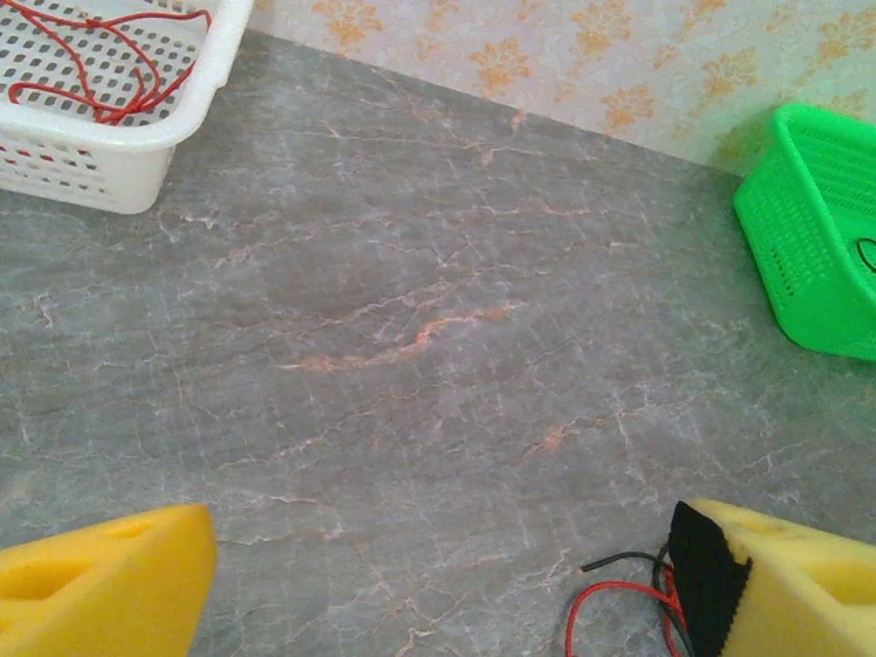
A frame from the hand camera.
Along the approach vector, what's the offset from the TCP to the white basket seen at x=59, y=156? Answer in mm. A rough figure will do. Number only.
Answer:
208
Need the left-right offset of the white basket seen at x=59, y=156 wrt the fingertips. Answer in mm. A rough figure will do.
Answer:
192 to the left
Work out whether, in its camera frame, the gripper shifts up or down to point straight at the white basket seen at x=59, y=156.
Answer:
up
